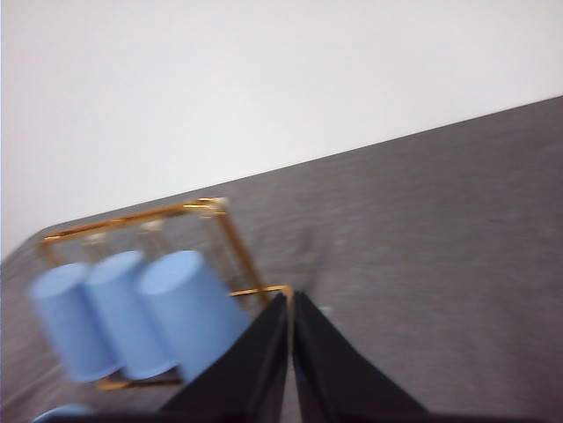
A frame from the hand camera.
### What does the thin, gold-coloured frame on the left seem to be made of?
Metal, perhaps brass-coloured wire

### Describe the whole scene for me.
Three light blue cup-shaped objects are lined up at a gold-coloured rack on the left, with part of another blue object at the bottom edge. They are on a dark grey surface, with a plain pale background behind it. Dark gripper fingers reach in from the bottom of the view, and the picture is tilted and a little blurry.

### Tell me how far it is between the spot at (254,183) and the spot at pixel (133,219). A rough figure will do.
405 mm

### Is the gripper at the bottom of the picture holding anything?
No, it doesn't appear to be holding anything.

